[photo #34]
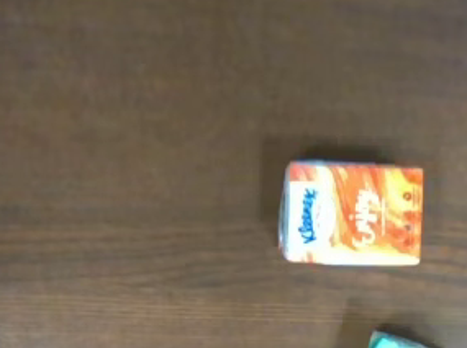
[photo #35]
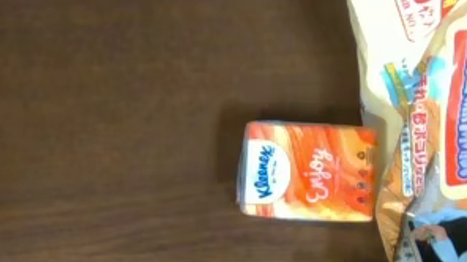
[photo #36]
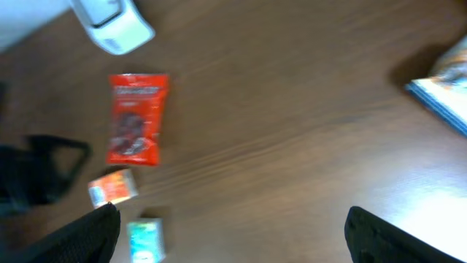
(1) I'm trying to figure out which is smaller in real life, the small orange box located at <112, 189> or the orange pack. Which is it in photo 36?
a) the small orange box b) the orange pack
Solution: a
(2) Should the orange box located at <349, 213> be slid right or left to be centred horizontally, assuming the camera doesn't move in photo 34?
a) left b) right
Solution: a
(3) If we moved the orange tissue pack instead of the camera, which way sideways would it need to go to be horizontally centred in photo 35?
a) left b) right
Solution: a
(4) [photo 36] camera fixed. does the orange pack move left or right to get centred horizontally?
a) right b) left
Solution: a
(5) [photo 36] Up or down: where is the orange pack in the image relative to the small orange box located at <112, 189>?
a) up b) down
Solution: a
